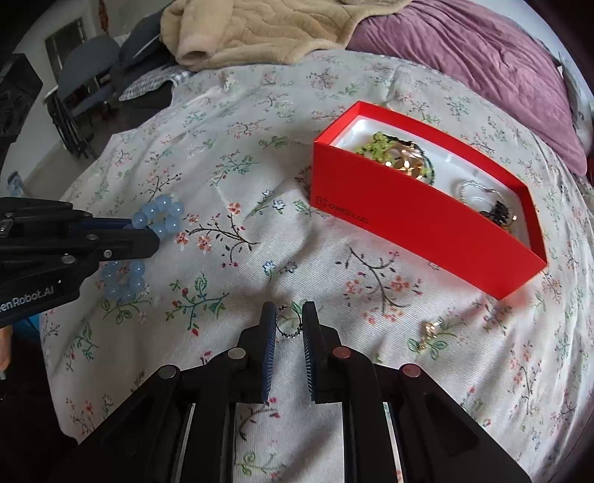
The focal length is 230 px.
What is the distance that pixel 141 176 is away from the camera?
21.2cm

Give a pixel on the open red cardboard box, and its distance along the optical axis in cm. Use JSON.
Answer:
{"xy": [408, 223], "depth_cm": 13.0}

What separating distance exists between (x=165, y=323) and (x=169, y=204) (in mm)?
79

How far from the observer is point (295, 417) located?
0.096m

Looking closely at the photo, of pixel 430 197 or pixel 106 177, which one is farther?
pixel 106 177

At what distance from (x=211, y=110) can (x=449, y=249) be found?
38.0 cm

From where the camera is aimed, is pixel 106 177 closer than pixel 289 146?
No

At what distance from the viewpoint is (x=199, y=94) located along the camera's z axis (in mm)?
385

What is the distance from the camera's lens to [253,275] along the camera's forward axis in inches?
5.56

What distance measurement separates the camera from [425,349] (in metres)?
0.112

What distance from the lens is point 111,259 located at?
0.099 metres

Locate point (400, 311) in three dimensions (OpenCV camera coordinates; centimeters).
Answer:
(6.6, 3.6, 12.2)

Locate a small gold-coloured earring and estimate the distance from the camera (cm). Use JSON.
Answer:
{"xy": [429, 329], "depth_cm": 11.8}

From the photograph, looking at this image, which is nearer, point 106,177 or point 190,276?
point 190,276

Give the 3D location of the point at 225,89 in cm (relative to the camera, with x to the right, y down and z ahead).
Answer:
(-13.6, -33.3, 37.2)

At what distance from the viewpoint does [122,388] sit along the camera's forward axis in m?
0.097

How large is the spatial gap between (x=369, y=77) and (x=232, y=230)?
0.338 metres

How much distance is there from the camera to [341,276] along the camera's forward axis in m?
0.139

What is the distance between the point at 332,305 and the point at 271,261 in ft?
0.156

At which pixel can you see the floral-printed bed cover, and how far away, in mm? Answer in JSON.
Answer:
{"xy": [230, 156], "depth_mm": 204}
